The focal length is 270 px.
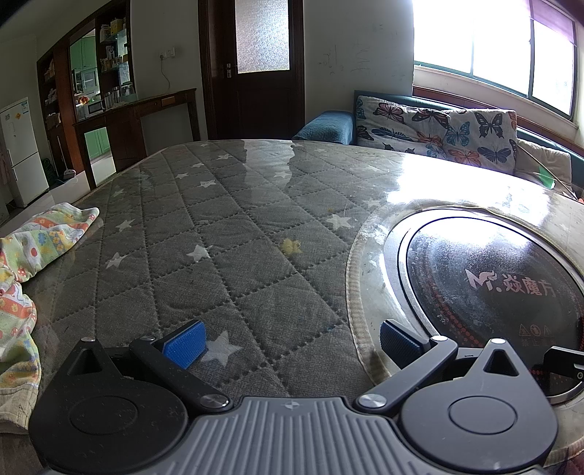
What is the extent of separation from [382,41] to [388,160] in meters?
1.675

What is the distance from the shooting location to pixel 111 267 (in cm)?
21.1

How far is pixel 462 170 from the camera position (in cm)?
41.4

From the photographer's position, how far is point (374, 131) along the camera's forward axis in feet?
4.798

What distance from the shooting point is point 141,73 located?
1.836 m

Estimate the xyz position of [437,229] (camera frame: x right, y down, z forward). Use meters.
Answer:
(0.150, -0.028, 0.256)

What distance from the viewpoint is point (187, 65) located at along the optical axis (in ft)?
5.743

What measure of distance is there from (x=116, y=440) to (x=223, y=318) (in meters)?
0.131

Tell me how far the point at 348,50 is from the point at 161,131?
5.873 ft

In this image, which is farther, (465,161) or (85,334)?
(465,161)

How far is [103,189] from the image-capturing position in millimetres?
377

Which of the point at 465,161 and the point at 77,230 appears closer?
the point at 77,230

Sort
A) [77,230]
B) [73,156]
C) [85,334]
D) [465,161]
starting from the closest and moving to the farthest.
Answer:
[85,334]
[77,230]
[465,161]
[73,156]

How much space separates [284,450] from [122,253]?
9.89 inches

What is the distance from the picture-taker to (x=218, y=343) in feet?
0.504

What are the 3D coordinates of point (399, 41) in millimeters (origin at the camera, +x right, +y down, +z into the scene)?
(729, -1485, 1322)

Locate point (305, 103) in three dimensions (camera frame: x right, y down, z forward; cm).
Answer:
(8.4, -112.3, 175.9)

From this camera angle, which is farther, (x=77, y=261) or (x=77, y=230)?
(x=77, y=230)

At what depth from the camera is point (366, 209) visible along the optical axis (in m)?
0.281

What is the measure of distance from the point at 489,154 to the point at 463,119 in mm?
277

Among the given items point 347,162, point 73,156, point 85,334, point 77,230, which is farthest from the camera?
point 73,156

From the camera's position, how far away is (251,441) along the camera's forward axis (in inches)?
1.78

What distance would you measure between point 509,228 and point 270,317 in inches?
12.20
